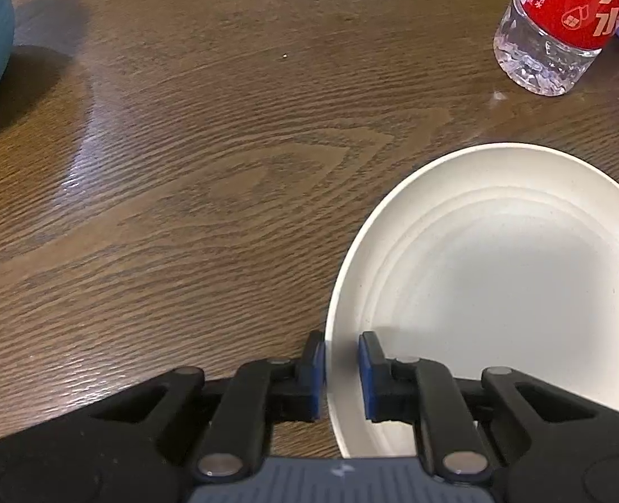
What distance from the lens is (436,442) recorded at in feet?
0.212

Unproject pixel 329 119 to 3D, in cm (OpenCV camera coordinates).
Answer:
(1.0, -6.9, 21.2)

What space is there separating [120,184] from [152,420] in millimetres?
160

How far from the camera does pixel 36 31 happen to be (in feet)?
0.792

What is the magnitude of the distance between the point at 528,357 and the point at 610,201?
93 mm

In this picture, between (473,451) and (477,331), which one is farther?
(477,331)

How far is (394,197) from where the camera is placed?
6.77 inches

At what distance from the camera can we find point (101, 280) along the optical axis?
18.5 centimetres

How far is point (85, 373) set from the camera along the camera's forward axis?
171 millimetres

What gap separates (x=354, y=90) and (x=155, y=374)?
0.176 meters

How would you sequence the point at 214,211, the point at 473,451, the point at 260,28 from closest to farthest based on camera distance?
the point at 473,451, the point at 214,211, the point at 260,28

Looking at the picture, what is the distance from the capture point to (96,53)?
230 millimetres

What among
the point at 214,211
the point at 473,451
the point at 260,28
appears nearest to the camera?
the point at 473,451

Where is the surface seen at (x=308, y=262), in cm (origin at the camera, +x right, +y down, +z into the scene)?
(0.0, 0.5, 18.9)

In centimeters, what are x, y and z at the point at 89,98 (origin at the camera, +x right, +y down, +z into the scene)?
(-13.6, -9.0, 21.8)

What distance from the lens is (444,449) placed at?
2.47 inches

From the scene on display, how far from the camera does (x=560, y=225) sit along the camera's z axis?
18.3 cm

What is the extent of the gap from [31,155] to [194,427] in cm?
21.0

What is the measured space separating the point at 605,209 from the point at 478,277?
83mm

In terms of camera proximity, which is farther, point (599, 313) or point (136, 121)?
point (136, 121)

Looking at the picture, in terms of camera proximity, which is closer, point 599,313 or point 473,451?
point 473,451

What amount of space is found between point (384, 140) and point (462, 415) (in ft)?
0.533

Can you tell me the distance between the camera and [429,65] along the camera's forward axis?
0.226m
